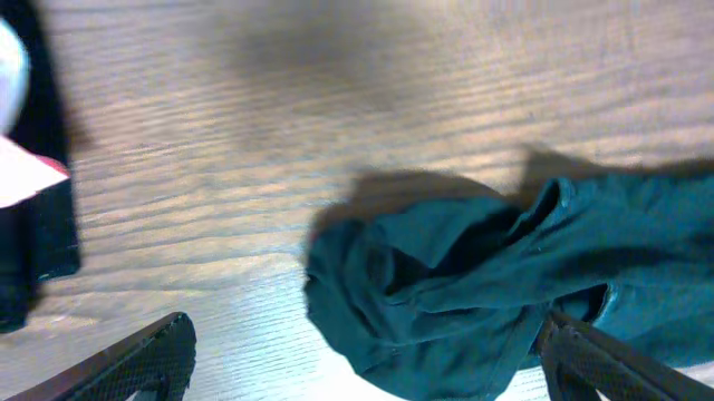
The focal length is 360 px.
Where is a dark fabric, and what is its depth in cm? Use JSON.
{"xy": [440, 279], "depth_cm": 24.5}
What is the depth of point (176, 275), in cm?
24.7
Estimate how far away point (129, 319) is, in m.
0.245
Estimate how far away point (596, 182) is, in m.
0.261
